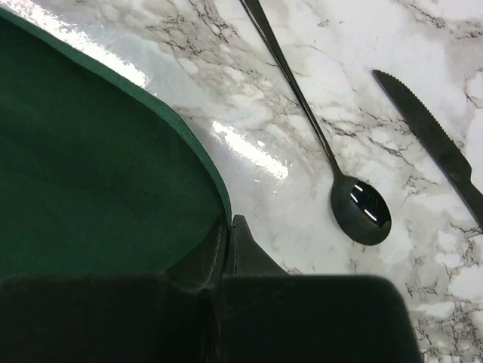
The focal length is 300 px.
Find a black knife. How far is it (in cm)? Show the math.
Pixel: (448, 158)
Edges: (426, 149), (447, 135)
Size in the image = √((447 - 426)² + (149 - 135)²) = 25 px
Real size ≈ 2.0 cm
Distance = focal length · real size / size in the image = 300 · 2.0 / 25 = 24.0 cm
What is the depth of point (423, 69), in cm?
21.8
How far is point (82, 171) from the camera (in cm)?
19.2
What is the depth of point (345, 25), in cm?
20.2
